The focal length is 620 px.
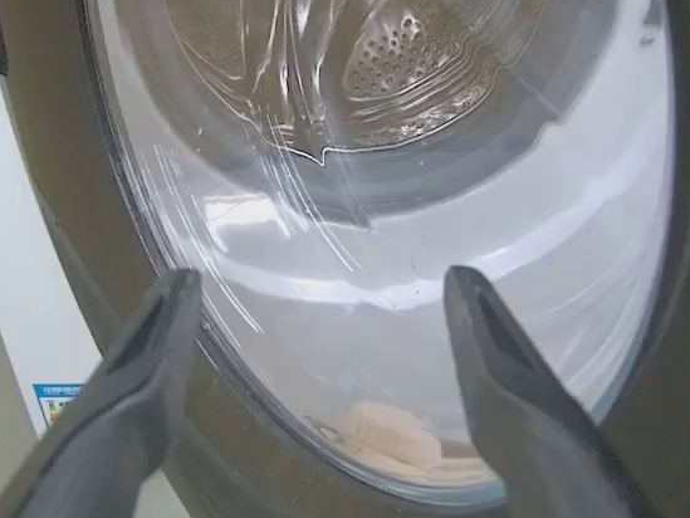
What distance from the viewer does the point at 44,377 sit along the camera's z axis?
55.2 cm

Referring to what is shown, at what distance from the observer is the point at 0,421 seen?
2.270ft

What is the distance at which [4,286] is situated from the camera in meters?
0.489

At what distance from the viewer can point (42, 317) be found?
1.674 ft

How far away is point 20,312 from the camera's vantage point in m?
0.507
